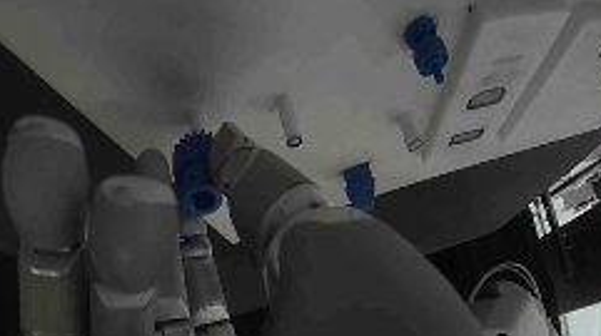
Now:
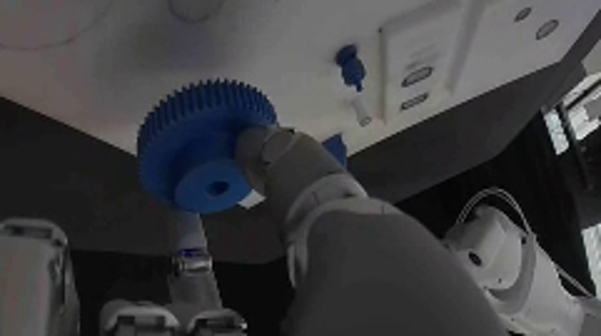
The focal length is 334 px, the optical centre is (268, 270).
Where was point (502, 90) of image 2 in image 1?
[538, 151]
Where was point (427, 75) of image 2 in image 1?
[495, 101]
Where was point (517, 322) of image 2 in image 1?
out of view
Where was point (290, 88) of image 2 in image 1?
[336, 63]
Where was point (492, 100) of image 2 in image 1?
[525, 161]
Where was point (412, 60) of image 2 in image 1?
[492, 71]
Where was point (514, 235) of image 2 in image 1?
[543, 318]
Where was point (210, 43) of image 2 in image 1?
out of view
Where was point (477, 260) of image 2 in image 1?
out of view
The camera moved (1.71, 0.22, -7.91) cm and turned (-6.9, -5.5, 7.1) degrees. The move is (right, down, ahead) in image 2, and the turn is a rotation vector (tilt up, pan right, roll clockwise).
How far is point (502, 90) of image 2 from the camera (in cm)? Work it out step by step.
Match in image 1: (538, 151)
Lens distortion: too large to triangulate
Depth ~ 30.4 cm
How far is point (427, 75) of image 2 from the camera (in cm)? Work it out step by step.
Match in image 1: (495, 101)
Lens distortion: too large to triangulate
Depth ~ 21.2 cm
